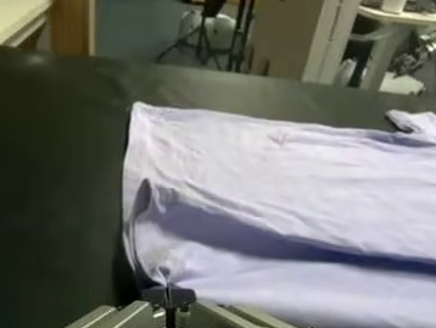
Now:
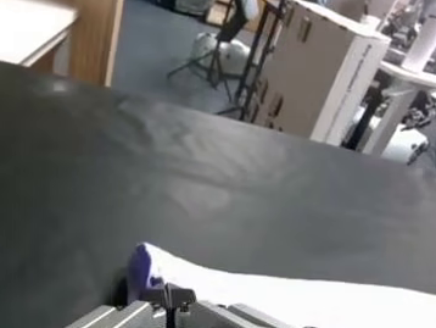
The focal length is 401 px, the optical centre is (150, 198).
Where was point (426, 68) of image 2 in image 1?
[407, 8]
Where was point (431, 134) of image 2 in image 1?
[428, 81]
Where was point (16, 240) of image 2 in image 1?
[4, 181]
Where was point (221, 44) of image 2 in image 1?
[206, 20]
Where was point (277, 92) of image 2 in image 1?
[262, 56]
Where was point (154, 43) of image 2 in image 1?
[139, 28]
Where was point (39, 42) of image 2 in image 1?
[17, 26]
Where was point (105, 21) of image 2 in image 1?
[80, 2]
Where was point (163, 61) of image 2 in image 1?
[151, 45]
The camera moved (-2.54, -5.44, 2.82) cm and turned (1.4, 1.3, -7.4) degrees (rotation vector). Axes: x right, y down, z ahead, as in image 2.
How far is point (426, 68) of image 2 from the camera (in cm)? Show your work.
Same point in image 1: (407, 8)
Lens distortion: small
Without the rotation = (407, 8) rotated by (-1.4, -1.3, 7.4) degrees = (413, 56)
Disparity in x = 413 − 426 = -13 px
Pixels from centre = 413 − 150 = 263 px
Depth = (focal length × move right − pixels from centre × move ahead) / disparity = (401 × (-2.54) − 263 × 2.82) / (-13) = (-1018.54 − 741.66) / (-13) = -1760.2 / (-13) = 135.4 cm
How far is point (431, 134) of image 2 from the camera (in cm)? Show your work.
Same point in image 1: (428, 81)
Lens distortion: small
Without the rotation = (428, 81) rotated by (-1.4, -1.3, 7.4) degrees = (425, 129)
Disparity in x = 425 − 431 = -6 px, too small to triangulate
Estimated depth ≈ 359.0 cm
